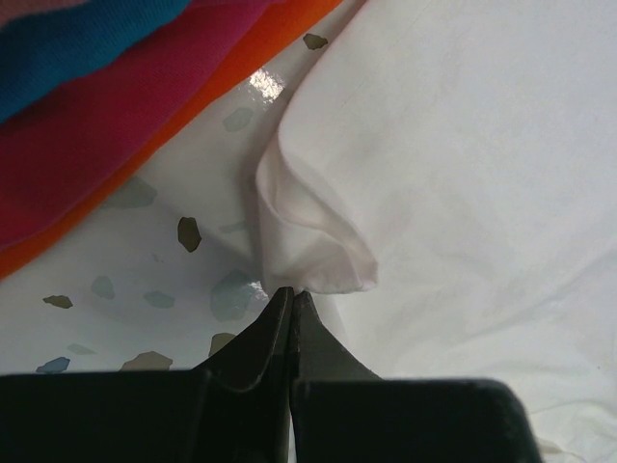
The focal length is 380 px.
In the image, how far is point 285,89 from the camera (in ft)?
0.441

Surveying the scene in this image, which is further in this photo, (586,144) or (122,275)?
(586,144)

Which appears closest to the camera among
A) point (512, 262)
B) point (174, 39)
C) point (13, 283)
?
point (174, 39)

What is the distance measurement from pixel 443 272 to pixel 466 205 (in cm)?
3.5

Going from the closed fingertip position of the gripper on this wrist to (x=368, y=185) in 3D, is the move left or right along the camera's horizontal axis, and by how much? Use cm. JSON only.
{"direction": "right", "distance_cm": 3.1}

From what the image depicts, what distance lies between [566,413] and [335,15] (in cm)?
32.0

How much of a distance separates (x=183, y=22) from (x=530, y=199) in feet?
0.599

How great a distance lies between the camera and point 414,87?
150 mm

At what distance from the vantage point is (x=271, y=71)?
0.429 feet

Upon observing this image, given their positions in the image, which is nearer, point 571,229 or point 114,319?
point 114,319

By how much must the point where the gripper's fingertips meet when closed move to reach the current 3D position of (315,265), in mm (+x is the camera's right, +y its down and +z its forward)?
(9, -12, 4)

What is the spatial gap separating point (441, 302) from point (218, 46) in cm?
16.1

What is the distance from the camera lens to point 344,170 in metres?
0.152

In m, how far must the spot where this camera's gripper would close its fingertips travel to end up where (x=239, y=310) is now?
0.027

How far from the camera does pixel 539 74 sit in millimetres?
168

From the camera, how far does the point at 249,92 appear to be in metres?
0.131

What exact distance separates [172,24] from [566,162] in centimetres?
19.7

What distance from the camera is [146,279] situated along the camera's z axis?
0.464 feet

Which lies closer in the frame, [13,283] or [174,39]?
[174,39]

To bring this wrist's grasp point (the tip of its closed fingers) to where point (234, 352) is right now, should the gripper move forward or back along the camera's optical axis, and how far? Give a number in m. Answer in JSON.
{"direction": "back", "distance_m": 0.063}

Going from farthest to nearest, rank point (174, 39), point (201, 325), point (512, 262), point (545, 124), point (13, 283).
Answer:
point (512, 262)
point (545, 124)
point (201, 325)
point (13, 283)
point (174, 39)

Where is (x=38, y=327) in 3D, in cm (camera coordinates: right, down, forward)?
(-10.0, 3.4, 13.4)

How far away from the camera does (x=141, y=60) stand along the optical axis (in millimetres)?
77

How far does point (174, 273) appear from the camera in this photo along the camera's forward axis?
0.144m

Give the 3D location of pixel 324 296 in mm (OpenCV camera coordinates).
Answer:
(4, 28, 168)

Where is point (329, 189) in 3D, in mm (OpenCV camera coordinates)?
(6, -18, 151)

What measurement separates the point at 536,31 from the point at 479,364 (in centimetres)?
17.9
